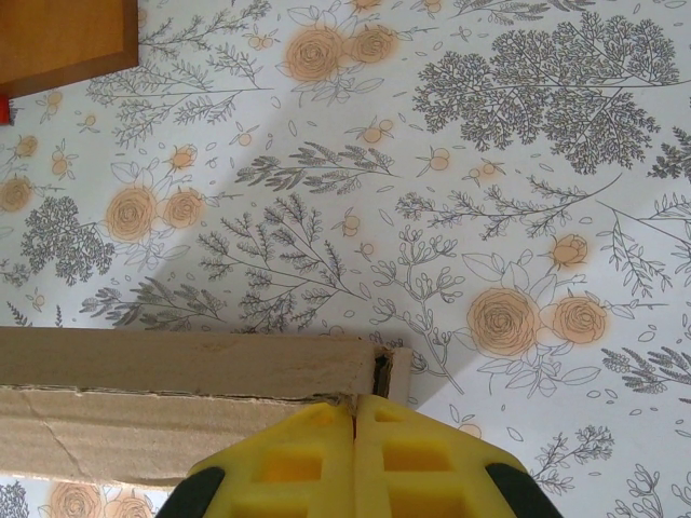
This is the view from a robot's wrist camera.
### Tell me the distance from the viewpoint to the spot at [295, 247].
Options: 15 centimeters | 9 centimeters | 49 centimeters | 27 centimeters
27 centimeters

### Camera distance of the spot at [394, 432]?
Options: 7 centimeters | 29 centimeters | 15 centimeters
7 centimeters

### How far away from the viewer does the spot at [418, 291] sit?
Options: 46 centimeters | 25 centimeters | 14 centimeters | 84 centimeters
25 centimeters

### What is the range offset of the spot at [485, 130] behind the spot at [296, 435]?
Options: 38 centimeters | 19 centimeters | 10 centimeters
19 centimeters

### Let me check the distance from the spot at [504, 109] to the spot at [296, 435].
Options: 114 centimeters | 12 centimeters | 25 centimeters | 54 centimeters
25 centimeters

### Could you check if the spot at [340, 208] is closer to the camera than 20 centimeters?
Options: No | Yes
No

